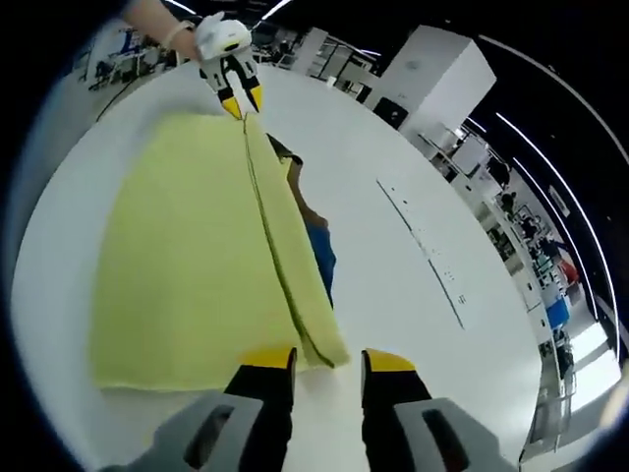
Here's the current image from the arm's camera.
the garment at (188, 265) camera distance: 5 in
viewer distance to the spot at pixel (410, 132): 84 in
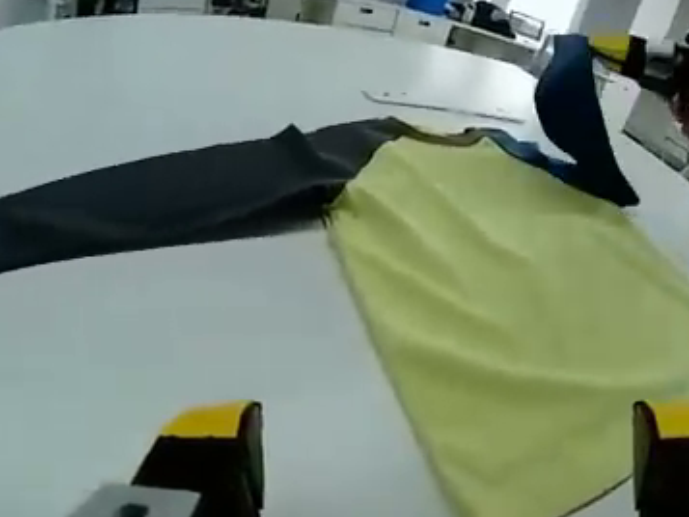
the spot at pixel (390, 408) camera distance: 7 in
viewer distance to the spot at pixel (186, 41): 25 in
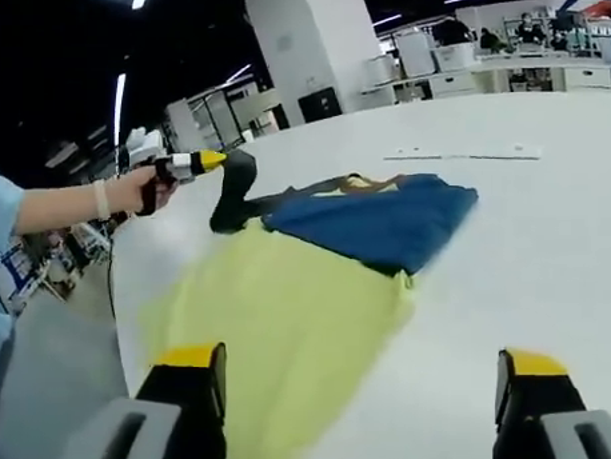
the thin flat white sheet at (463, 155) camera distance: 16 in
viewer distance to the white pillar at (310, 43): 96 in
